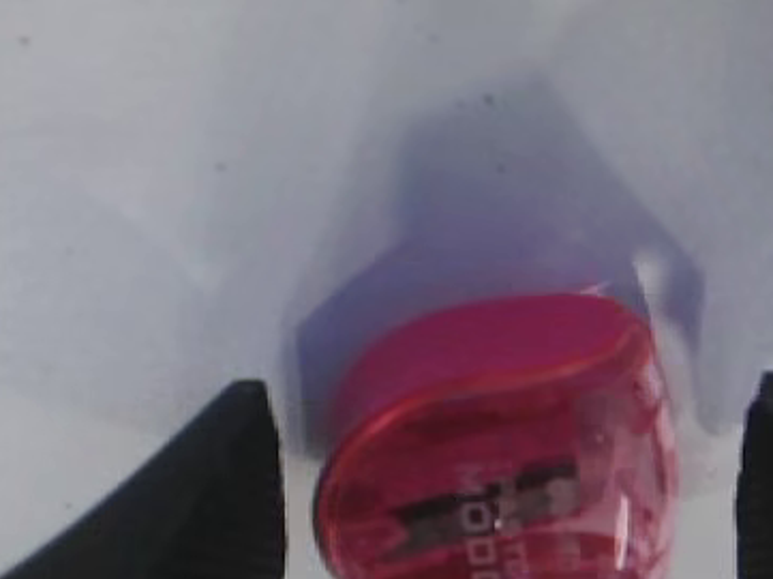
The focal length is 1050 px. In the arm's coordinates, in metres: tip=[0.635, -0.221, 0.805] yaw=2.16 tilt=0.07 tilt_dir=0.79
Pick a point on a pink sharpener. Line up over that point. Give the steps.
Pink sharpener: at (493, 494)
Spot straight below the gripper: (505, 407)
Offset right in the picture: about -0.001 m
Offset up in the picture: about -0.005 m
Picture right, in the arm's axes = (cos(yaw), sin(yaw)) = (cos(2.16), sin(2.16)) = (-0.556, 0.831)
Picture up, in the arm's axes = (-sin(yaw), cos(yaw)) = (-0.831, -0.556)
Move = offset right * picture right + offset up * picture up = -0.001 * (-0.556, 0.831) + (-0.005) * (-0.831, -0.556) = (0.005, 0.002) m
New position = tip + move = (0.635, -0.221) + (0.005, 0.002) = (0.640, -0.219) m
Length of the move = sqrt(0.005^2 + 0.002^2) = 0.005 m
Lined up already (within 0.02 m)? 0.005 < 0.02, so yes
